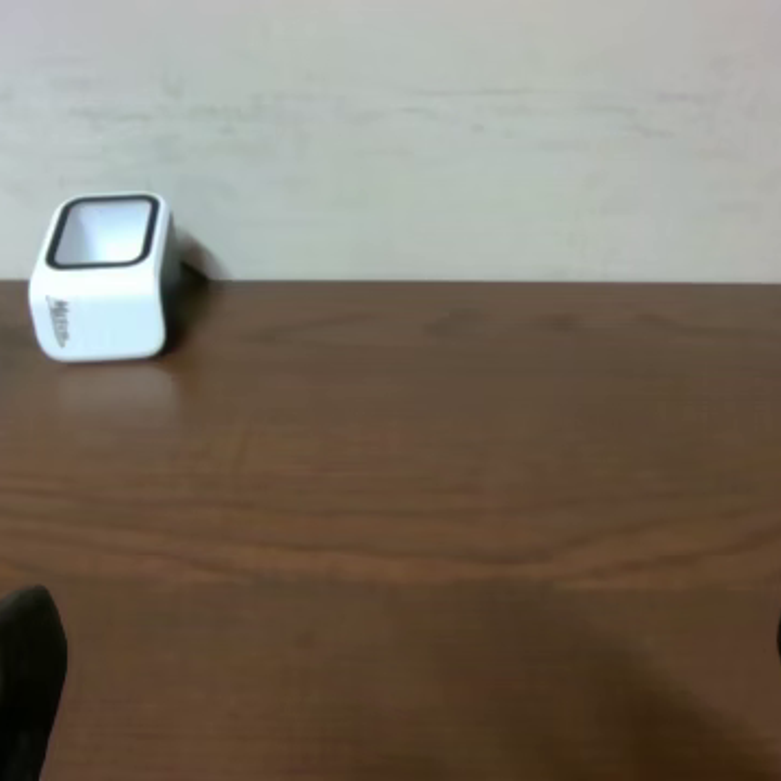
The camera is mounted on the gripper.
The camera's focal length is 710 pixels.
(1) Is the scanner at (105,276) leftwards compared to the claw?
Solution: Yes.
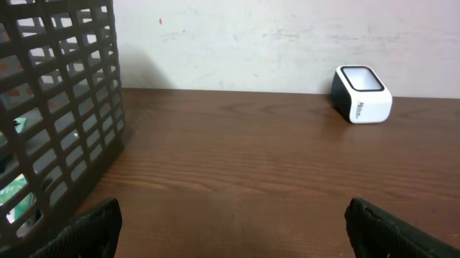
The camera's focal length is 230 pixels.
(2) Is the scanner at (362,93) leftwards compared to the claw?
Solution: No.
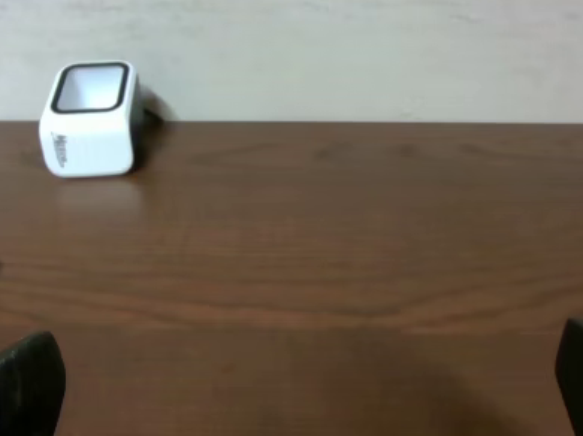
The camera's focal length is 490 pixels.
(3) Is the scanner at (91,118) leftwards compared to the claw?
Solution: Yes.
